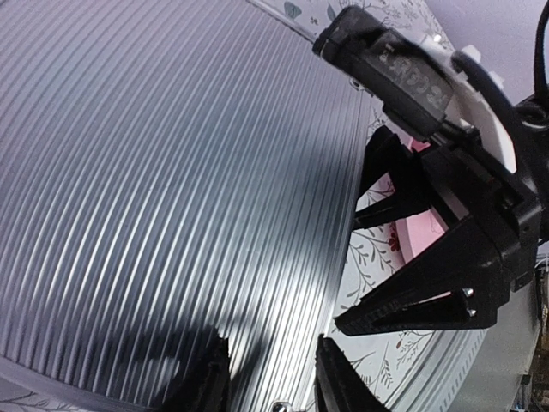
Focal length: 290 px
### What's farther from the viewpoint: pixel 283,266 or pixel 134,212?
pixel 283,266

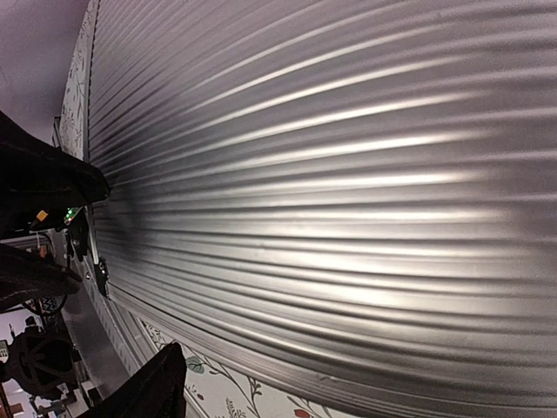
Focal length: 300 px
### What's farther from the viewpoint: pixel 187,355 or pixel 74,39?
pixel 74,39

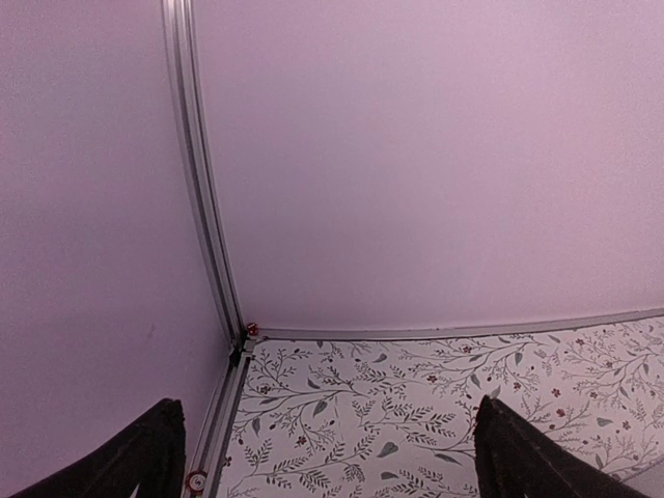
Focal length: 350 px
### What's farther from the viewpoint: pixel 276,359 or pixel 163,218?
pixel 276,359

